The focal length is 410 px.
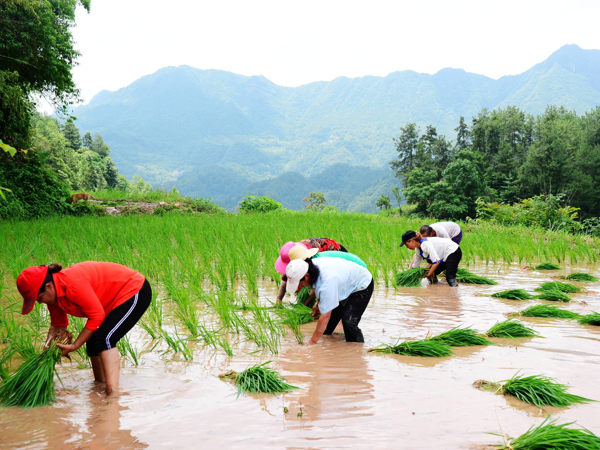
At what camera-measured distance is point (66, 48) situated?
1291 centimetres

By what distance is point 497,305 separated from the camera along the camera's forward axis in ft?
16.4

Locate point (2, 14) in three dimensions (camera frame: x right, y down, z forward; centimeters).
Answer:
(-823, -582, 1141)

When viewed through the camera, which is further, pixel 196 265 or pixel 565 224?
pixel 565 224

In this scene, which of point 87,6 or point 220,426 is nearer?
point 220,426

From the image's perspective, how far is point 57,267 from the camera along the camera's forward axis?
259 centimetres

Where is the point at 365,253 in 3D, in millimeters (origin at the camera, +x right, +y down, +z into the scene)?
(1157, 493, 7125)

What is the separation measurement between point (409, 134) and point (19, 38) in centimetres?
4614

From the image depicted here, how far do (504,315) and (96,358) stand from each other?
4.05m

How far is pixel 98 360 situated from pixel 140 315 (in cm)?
39

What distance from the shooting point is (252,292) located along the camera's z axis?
5160 mm

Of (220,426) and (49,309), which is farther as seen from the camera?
(49,309)

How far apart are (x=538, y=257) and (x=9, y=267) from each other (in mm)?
9153

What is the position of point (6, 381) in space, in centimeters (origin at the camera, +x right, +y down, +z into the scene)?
(-181, 97, 254)

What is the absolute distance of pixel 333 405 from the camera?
251cm

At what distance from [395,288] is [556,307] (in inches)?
79.3

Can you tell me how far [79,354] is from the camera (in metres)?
3.19

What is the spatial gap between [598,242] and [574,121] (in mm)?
47299

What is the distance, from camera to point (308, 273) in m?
3.42

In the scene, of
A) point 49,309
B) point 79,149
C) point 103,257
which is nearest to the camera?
point 49,309

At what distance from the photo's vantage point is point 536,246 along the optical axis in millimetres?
8969

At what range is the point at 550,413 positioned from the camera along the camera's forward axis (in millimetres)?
2291

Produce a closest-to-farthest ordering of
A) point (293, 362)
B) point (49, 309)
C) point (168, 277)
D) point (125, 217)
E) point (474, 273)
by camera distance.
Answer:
point (49, 309) → point (293, 362) → point (168, 277) → point (474, 273) → point (125, 217)
